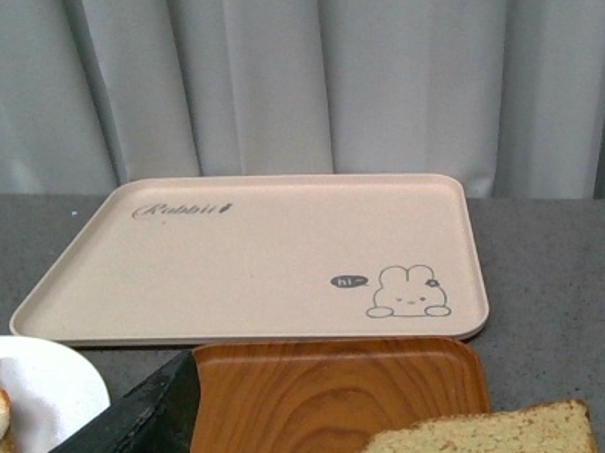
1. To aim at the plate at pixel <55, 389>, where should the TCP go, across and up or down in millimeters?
Left 225 mm, down 219 mm.
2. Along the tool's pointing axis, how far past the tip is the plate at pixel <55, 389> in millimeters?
212 mm.
